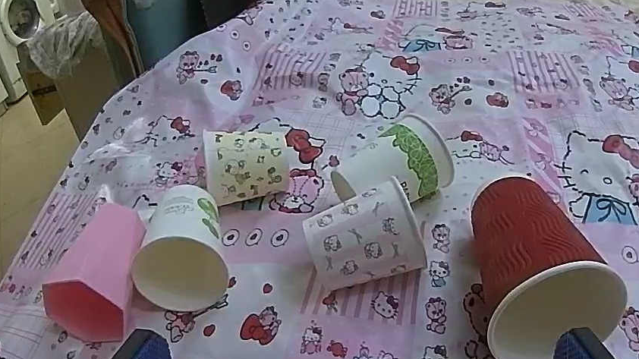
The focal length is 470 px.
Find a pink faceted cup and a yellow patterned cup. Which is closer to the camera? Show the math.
Pink faceted cup: at (96, 267), depth ~ 27.6 cm
Yellow patterned cup: at (248, 166), depth ~ 37.8 cm
Depths: 27.6 < 37.8
Closer: pink faceted cup
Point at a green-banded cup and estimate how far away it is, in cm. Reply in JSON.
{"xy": [402, 158], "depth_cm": 36.1}
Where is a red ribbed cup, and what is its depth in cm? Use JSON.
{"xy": [540, 265], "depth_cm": 23.6}
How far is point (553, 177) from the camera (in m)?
0.412
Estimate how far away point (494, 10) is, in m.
0.777
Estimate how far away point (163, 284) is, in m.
0.312
